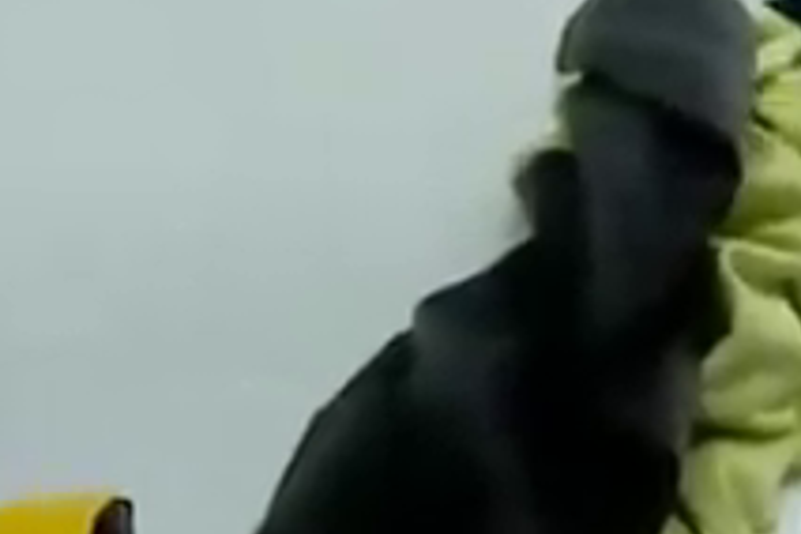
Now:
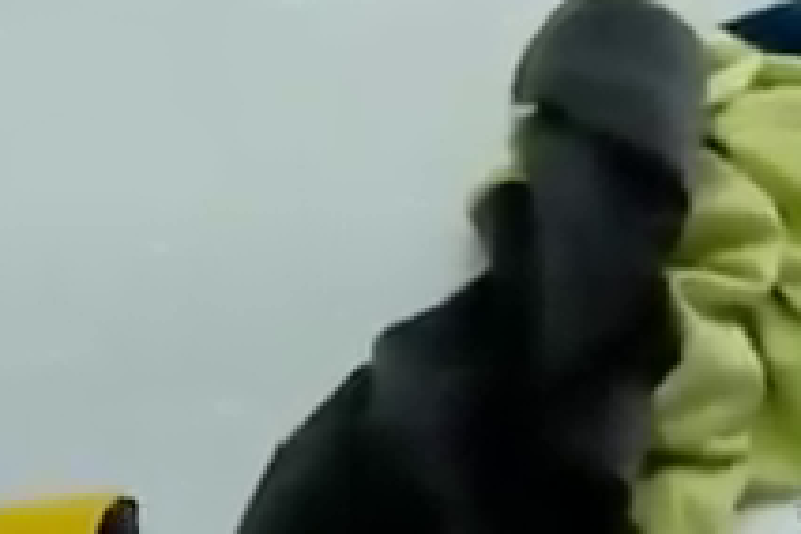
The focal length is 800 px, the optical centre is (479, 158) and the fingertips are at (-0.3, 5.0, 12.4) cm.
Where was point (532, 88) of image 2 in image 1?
[576, 57]
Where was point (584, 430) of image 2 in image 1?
[634, 400]
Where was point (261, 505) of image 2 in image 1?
[297, 473]
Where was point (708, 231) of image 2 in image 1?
[756, 202]
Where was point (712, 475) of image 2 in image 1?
[759, 449]
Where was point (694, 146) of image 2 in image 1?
[742, 116]
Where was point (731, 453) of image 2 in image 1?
[777, 427]
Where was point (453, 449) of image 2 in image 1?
[498, 417]
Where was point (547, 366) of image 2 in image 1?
[595, 335]
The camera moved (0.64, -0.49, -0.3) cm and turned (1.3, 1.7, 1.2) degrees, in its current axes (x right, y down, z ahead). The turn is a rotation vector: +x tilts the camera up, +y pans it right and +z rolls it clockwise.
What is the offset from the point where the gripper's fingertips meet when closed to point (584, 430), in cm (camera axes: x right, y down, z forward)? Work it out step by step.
In image 1: (634, 400)
Lens distortion: small
With the camera's turn undone = (634, 400) rotated by (-1.3, -1.7, -1.2) degrees = (616, 416)
Parallax in x = 616 - 584 = 32 px
Pixels from centre = 616 - 479 = 137 px
Depth = (focal length * move right - pixels from centre * move ahead) / parallax = (800 * 0.64 - 137 * (-0.3)) / 32 = (512 - (-41.1)) / 32 = 553.1 / 32 = 17.3 cm
Right of the camera: about 2.4 cm
Down from the camera: about 6.2 cm
Offset = (right, down, depth) - fingertips = (2.4, 6.2, 17.3) - (-0.3, 5.0, 12.4) = (2.7, 1.2, 4.9) cm
Would closing now pinch that exact spot? no
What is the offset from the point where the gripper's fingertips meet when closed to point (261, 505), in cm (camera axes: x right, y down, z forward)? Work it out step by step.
In image 1: (297, 473)
Lens distortion: too large to triangulate
Estimated depth: about 17.8 cm
Right of the camera: about -5.4 cm
Down from the camera: about 8.5 cm
Offset = (right, down, depth) - fingertips = (-5.4, 8.5, 17.8) - (-0.3, 5.0, 12.4) = (-5.1, 3.5, 5.4) cm
Would closing now pinch that exact spot? no
